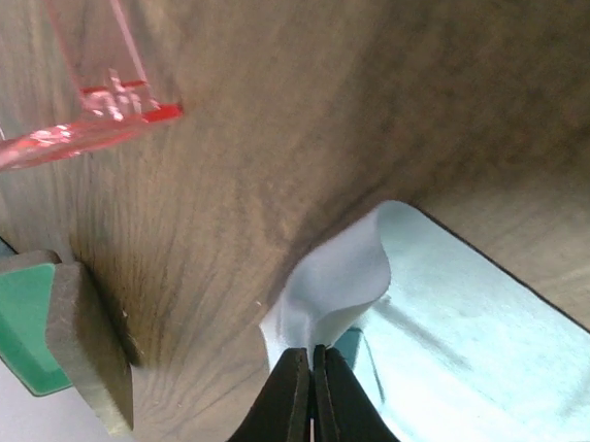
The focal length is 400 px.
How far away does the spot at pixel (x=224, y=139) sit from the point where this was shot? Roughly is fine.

12 centimeters

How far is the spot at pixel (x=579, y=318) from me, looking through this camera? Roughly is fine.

9 centimeters

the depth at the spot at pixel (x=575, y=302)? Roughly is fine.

8 centimeters

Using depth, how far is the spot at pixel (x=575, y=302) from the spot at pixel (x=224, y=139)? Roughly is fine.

10 centimeters

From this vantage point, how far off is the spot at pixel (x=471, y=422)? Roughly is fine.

13 centimeters

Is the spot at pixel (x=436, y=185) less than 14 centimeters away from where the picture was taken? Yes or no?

yes

